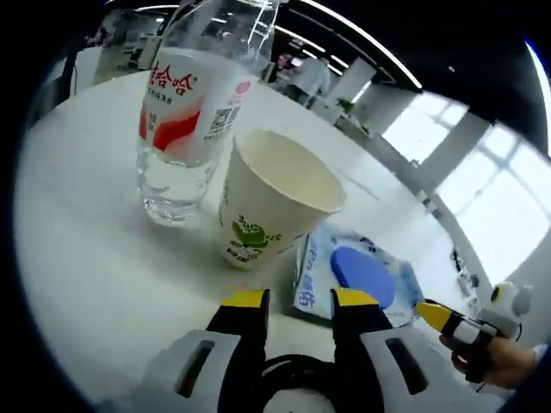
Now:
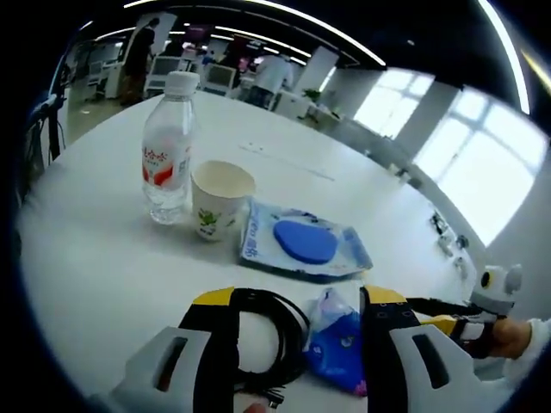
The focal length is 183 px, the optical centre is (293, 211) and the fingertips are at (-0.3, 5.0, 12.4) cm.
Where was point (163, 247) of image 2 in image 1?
[164, 264]
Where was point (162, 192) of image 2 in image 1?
[168, 167]
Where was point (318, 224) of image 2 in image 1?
[376, 254]
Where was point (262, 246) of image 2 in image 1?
[317, 286]
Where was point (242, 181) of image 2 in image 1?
[318, 182]
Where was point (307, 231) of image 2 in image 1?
[366, 264]
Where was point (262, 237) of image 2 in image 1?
[318, 270]
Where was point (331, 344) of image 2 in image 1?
out of view
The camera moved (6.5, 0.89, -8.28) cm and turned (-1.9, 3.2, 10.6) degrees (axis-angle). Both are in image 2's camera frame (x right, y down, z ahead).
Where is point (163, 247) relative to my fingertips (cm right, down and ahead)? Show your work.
Same point in image 1: (164, 264)
Lens distortion: too large to triangulate
Depth by eye ≈ 17.1 cm
Right of the camera ≈ -15.2 cm
Down from the camera ≈ 4.2 cm
From the fingertips = (right, down, depth) − fingertips = (-15.2, 4.2, 17.1) − (-0.3, 5.0, 12.4) = (-14.9, -0.8, 4.7) cm
If I closed now, would that point be between the fingertips? no
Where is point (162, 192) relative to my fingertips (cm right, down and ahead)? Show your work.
Same point in image 1: (168, 167)
Lens distortion: too large to triangulate
Depth by eye ≈ 15.7 cm
Right of the camera ≈ -14.0 cm
Down from the camera ≈ -2.1 cm
From the fingertips = (right, down, depth) − fingertips = (-14.0, -2.1, 15.7) − (-0.3, 5.0, 12.4) = (-13.7, -7.1, 3.3) cm
If I closed now, would that point be between the fingertips? no
